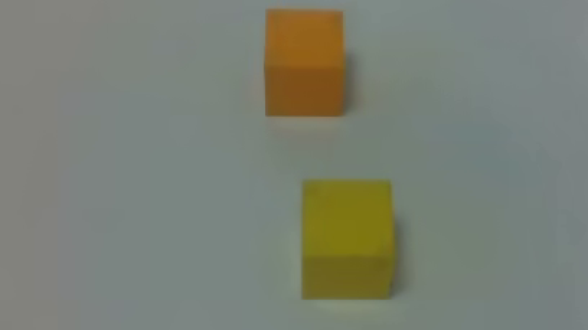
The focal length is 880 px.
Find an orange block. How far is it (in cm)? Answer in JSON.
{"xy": [303, 51], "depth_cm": 45.0}
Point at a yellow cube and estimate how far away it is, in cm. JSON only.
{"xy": [349, 228], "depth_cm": 38.4}
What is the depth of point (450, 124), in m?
0.484
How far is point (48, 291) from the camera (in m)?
0.408
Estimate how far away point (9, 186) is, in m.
0.443
